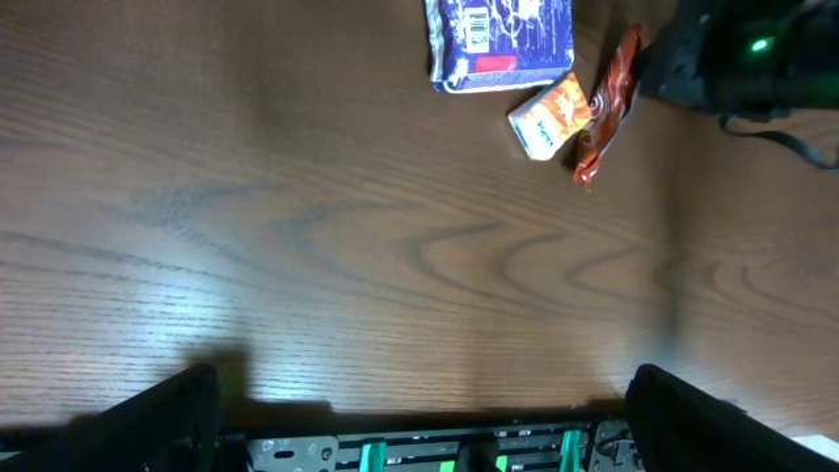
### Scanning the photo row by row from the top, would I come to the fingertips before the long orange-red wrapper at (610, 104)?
No

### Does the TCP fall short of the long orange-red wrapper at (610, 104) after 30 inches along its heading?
No

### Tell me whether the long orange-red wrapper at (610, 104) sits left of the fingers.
No

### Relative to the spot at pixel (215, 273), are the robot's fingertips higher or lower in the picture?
Lower

